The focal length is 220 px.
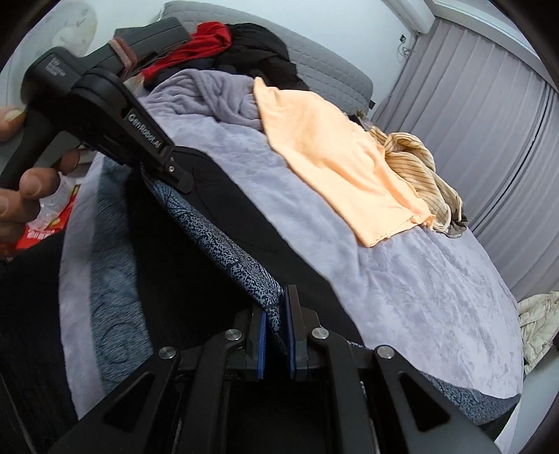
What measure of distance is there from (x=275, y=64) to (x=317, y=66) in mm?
661

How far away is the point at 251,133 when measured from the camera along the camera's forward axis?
0.486 m

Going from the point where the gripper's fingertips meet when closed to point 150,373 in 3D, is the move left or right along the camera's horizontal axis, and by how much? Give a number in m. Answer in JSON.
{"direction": "left", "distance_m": 0.041}

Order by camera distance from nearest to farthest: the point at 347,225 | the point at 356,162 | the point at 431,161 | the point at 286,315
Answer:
the point at 286,315, the point at 347,225, the point at 356,162, the point at 431,161

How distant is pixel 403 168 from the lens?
705mm

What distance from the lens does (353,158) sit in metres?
0.538

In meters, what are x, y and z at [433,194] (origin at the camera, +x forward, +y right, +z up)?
(0.640, 0.604, 0.167)

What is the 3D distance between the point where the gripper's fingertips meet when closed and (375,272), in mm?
254

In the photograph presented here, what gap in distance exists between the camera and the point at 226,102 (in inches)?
18.91

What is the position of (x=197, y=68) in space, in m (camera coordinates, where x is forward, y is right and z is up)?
(0.493, -0.246, 0.544)

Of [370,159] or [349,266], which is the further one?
[370,159]

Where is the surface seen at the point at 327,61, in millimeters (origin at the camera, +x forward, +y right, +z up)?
(1010, 348, 1144)

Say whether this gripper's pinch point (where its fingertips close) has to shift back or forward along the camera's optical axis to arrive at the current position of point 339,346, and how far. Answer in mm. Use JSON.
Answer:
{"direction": "back", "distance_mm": 63}

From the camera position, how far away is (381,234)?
37.9 cm

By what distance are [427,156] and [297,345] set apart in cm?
92.6

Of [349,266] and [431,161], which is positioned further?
[431,161]

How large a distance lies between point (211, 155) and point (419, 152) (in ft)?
2.611

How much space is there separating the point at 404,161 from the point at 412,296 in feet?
2.039

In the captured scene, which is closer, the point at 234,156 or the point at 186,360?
the point at 186,360

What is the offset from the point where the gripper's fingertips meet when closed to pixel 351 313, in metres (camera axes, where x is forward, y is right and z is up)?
(0.119, 0.096, -0.058)

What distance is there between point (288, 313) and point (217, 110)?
0.560m

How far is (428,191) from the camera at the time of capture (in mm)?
649

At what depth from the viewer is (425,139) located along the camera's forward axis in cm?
136.7

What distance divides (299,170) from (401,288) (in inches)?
12.54

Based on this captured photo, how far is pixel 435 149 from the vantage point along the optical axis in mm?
1305

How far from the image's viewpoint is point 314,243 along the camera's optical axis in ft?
1.034

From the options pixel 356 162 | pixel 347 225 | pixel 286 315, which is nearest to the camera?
pixel 286 315
